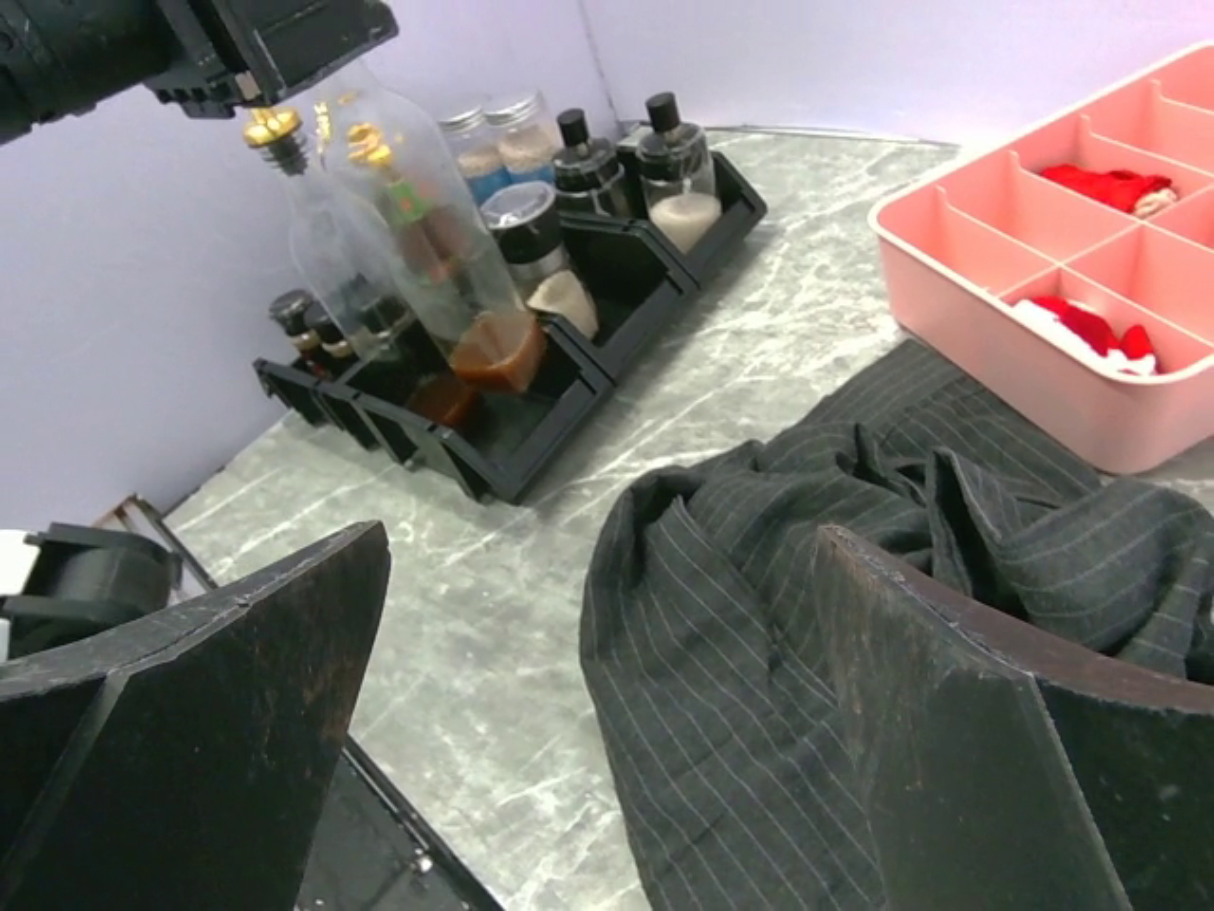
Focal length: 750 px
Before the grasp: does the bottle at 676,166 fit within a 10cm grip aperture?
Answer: Yes.
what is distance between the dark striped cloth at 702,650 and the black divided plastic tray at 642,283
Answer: 35.1cm.
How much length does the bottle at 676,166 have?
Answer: 12.5cm.
